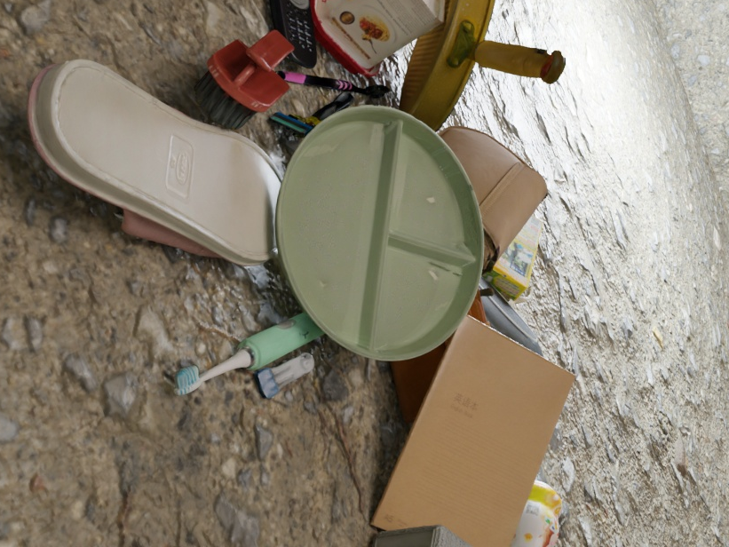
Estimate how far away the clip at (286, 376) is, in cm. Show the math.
Edge pixels: (257, 387), (314, 364)
Real size parallel to the image plane ≈ 5.1 cm
Size in pixels = √((314 − 257)² + (387 − 364)²) = 61 px
Focal length ≈ 810 px
Distance = focal length × real size ÷ size in pixels = 810 × 5.1 ÷ 61 = 67.7 cm
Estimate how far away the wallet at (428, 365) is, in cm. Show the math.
Edge pixels: (481, 290), (397, 400)
Real size parallel to the image plane ≈ 13.9 cm
Size in pixels = √((481 − 397)² + (400 − 290)²) = 138 px
Distance = focal length × real size ÷ size in pixels = 810 × 13.9 ÷ 138 = 81.6 cm
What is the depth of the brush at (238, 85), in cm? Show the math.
Edge pixels: (198, 106), (293, 46)
Real size parallel to the image plane ≈ 9.2 cm
Size in pixels = √((293 − 198)² + (106 − 46)²) = 112 px
Distance = focal length × real size ÷ size in pixels = 810 × 9.2 ÷ 112 = 66.5 cm
